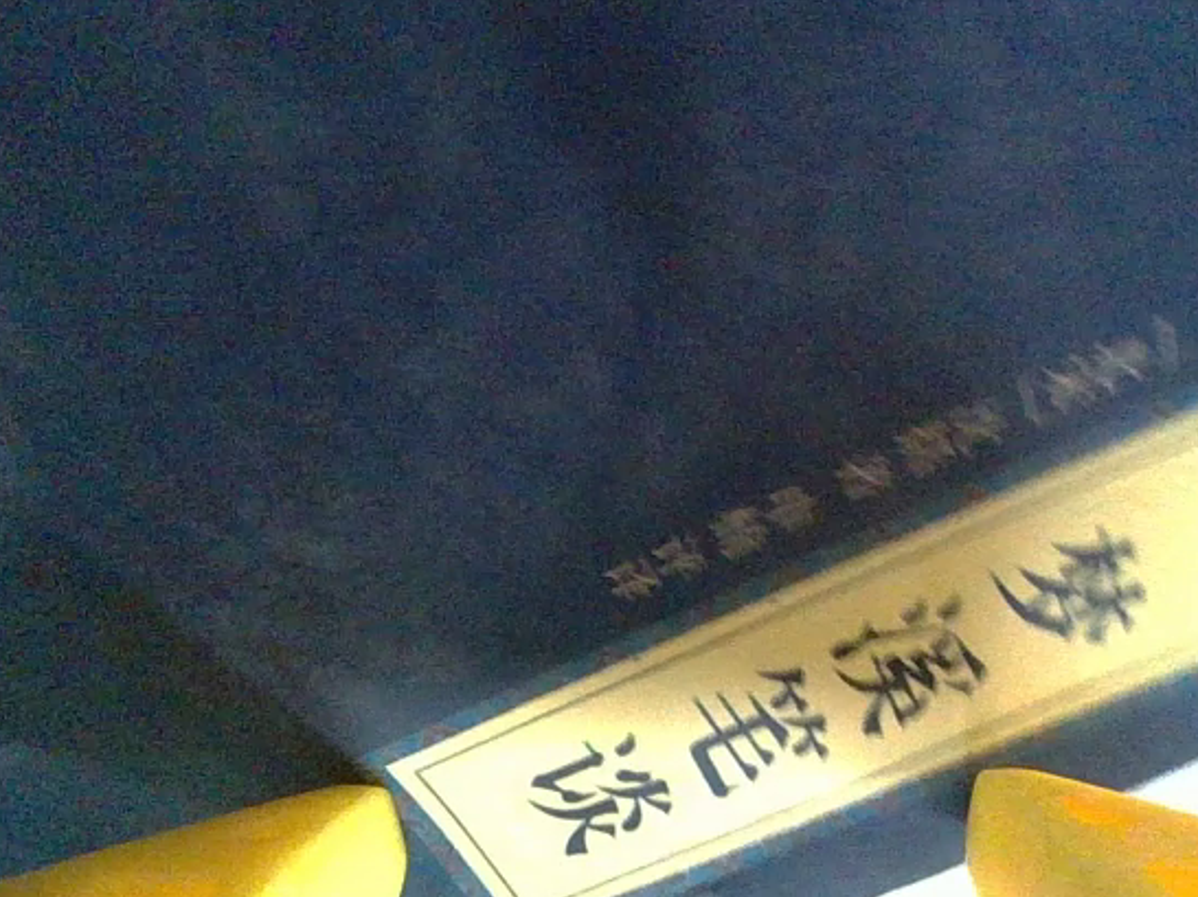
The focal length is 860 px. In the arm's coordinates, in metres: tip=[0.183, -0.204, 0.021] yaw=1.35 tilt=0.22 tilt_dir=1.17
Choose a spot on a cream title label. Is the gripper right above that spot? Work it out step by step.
Cream title label: pixel (832, 663)
Spot straight below the gripper: (680, 811)
Gap right in the picture ≈ 0.015 m
Gap up in the picture ≈ 0.019 m
Picture right, in the arm's axes = (cos(yaw), sin(yaw)) = (cos(1.35), sin(1.35)) = (0.219, 0.976)
Picture up, in the arm's axes = (-sin(yaw), cos(yaw)) = (-0.976, 0.219)
Move = gap right × picture right + gap up × picture up = 0.015 × (0.219, 0.976) + 0.019 × (-0.976, 0.219) = (-0.015, 0.019) m
Target = tip + move = (0.183, -0.204) + (-0.015, 0.019) = (0.168, -0.185) m
Distance to move = √((-0.015)² + 0.019²) = 0.024 m
Lined up (within 0.02 m)? 0.024 ≥ 0.02, so no
